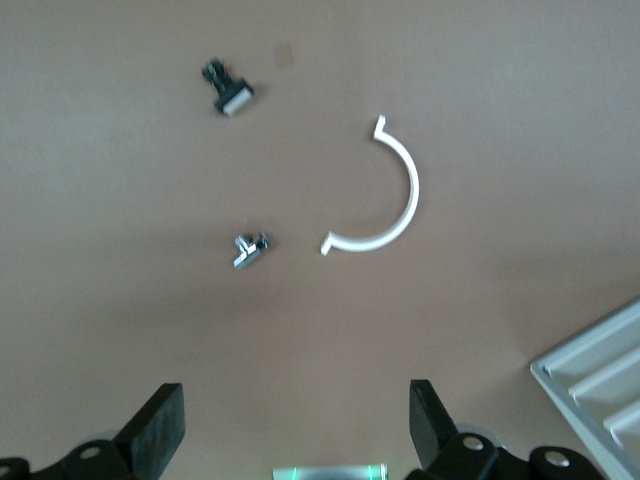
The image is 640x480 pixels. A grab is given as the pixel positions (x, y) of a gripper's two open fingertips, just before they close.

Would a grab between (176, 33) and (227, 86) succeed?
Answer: No

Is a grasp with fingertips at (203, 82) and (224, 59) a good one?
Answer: Yes

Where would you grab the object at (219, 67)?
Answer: [[214, 117], [249, 71]]

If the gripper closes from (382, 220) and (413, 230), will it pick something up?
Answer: Yes

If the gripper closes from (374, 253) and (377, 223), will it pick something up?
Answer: Yes

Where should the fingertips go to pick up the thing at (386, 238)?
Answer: [[397, 208], [417, 217]]

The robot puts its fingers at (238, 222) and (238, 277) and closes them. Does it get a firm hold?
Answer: Yes

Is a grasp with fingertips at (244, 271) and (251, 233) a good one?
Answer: Yes

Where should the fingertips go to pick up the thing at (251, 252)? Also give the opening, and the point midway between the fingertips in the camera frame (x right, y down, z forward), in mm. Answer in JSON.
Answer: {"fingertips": [[236, 221], [256, 274]], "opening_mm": 82, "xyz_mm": [-109, 6, 554]}

